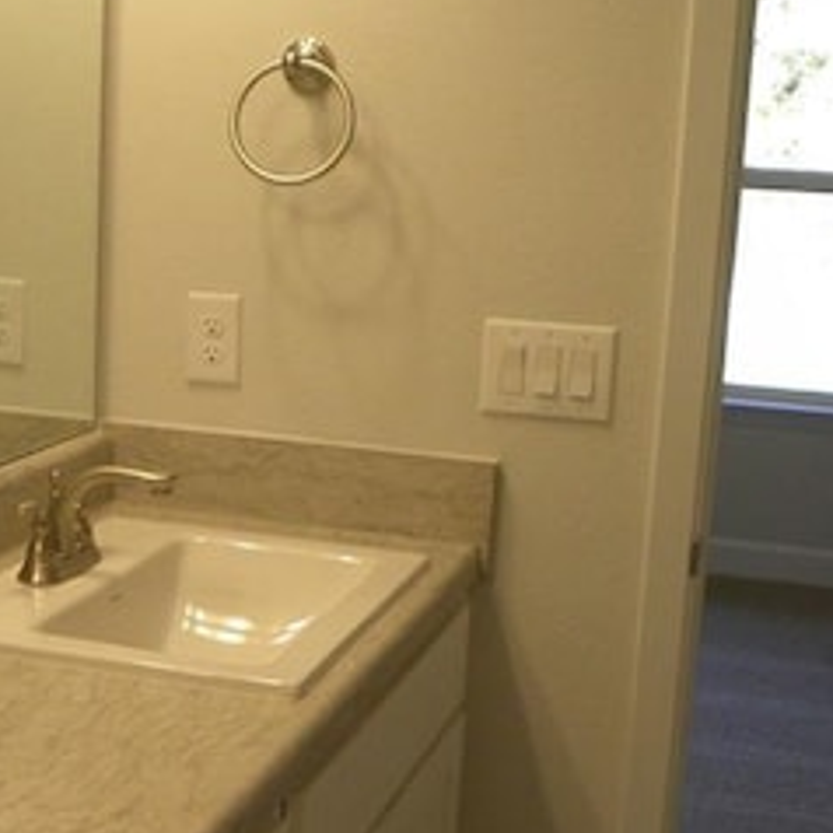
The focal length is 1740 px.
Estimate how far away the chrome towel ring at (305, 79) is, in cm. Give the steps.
Edges: (297, 38), (297, 187)
Actual span ~ 18.6 cm
Apparent span = 187 - 38 = 149 px
Depth = focal length * actual span / apparent span = 1740 * 18.6 / 149 = 217.2 cm
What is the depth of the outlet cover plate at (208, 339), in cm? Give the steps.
Edges: (212, 290), (211, 387)
Actual span ~ 12.9 cm
Apparent span = sqrt((212 - 211)**2 + (387 - 290)**2) = 97 px
Depth = focal length * actual span / apparent span = 1740 * 12.9 / 97 = 231.4 cm
